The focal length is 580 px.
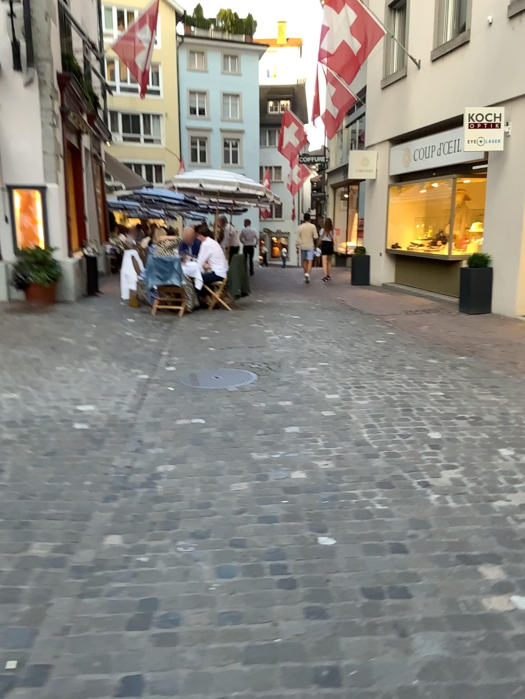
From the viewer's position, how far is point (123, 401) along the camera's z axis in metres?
4.43

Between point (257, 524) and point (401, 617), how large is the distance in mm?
821

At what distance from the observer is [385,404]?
434 centimetres

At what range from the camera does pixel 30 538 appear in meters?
2.52

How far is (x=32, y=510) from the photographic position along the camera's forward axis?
275cm

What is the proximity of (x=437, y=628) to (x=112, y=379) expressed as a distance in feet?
11.9

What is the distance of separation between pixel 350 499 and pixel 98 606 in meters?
1.29

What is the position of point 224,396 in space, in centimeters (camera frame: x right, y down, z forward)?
(-29, 43, 458)

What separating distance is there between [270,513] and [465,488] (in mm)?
1028

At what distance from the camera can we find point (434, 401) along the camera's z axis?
444cm

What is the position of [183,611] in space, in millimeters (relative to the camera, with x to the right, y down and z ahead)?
(-276, 955, 2045)

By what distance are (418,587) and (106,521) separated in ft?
4.60

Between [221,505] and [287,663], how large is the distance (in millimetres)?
1089

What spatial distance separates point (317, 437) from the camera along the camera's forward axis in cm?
370

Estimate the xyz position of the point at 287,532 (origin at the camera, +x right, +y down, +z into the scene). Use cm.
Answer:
(11, 84, 255)

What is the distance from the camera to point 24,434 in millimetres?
3689

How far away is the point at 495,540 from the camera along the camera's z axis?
2486mm

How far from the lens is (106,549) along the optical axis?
2455 millimetres
